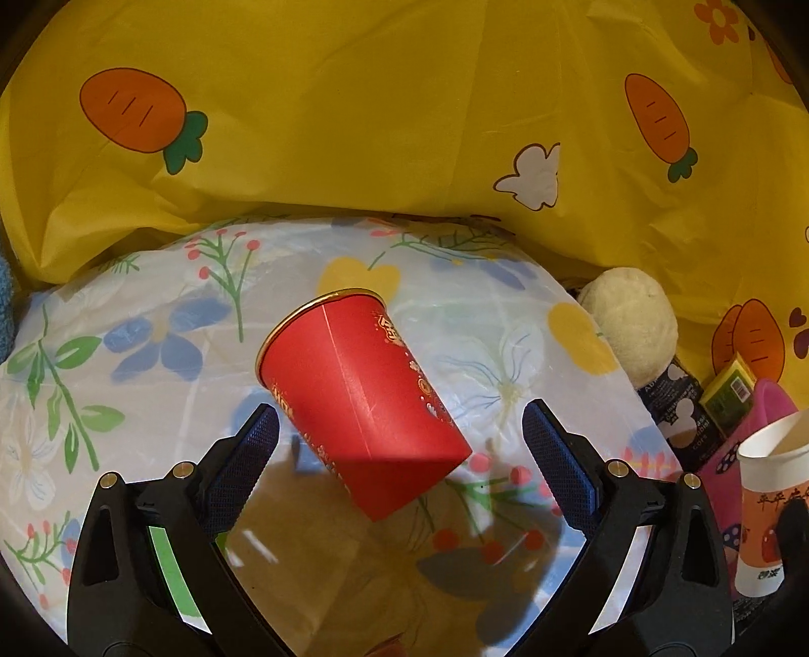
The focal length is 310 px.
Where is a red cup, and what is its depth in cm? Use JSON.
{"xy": [335, 366], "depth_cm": 11.2}
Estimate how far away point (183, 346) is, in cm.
17.7
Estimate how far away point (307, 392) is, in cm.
11.2
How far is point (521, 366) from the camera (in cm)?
18.8
